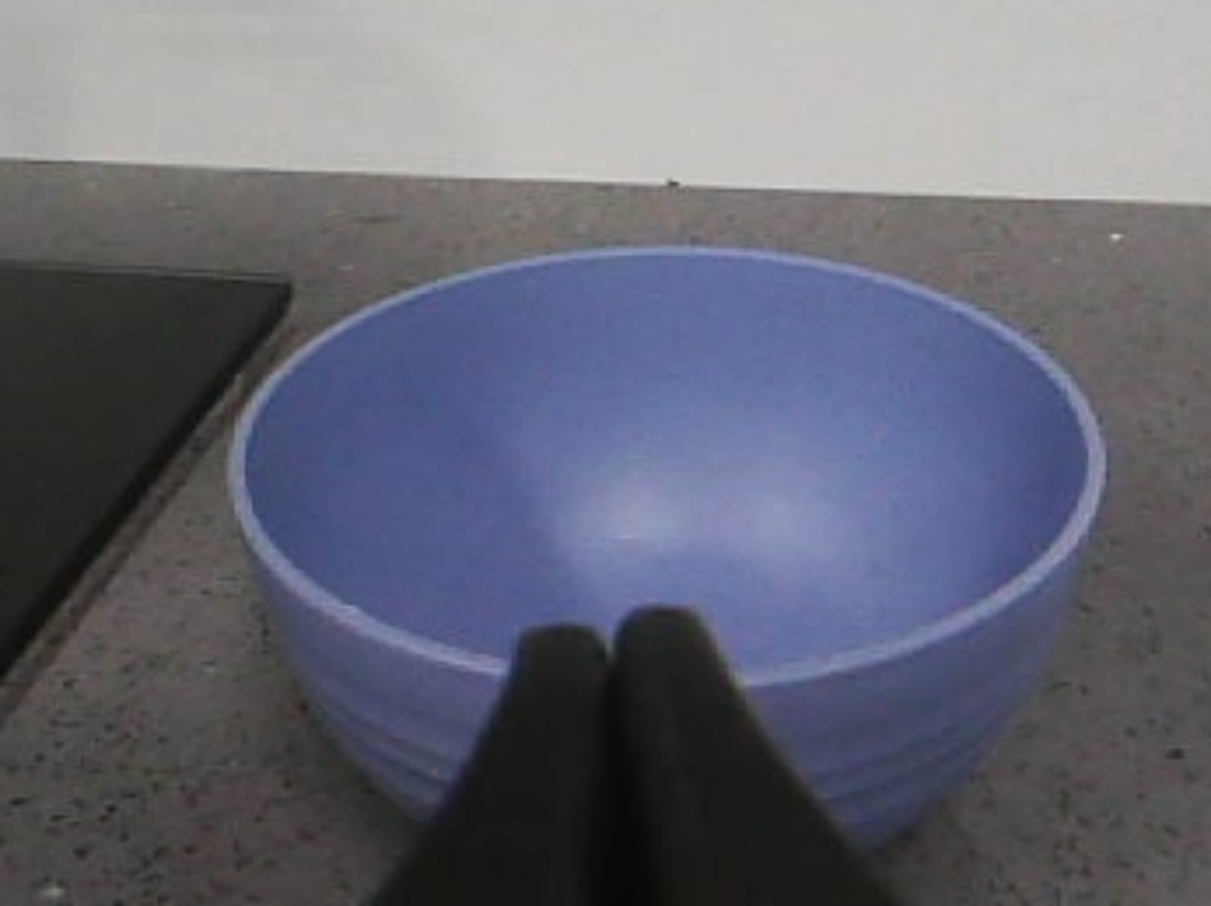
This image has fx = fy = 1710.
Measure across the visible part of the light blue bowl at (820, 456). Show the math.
Actual size ≈ 13.5 cm
Edge pixels: (235, 506), (1077, 565)
Size in the image = √((1077 - 235)² + (565 - 506)²) = 844 px
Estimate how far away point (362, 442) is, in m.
0.333
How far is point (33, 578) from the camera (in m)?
0.375
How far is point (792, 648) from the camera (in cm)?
33.7
